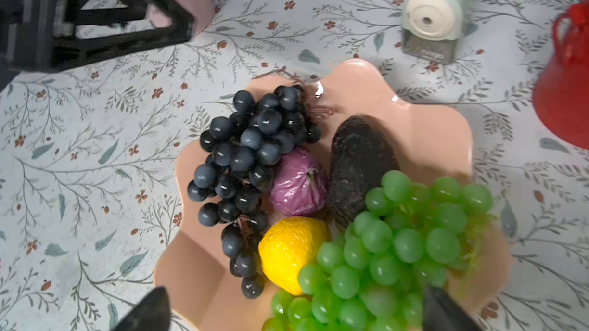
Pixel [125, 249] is 0 in above the tabletop.
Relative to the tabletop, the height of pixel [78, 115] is 0 in.
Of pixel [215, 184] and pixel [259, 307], pixel [215, 184] is higher.
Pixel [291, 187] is 2 in above the tabletop.
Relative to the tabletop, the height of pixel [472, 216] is 3 in.
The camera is 12 in above the tabletop.
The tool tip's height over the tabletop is 8 in.
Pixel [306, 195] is 2 in above the tabletop.
